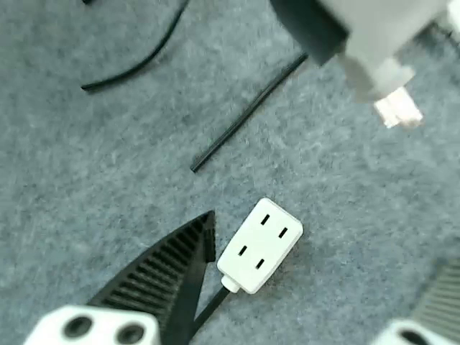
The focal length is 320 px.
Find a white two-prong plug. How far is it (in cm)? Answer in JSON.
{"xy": [270, 231], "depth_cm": 17.5}
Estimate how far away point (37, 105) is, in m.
0.225
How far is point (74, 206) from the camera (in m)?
0.214
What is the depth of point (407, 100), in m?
0.107
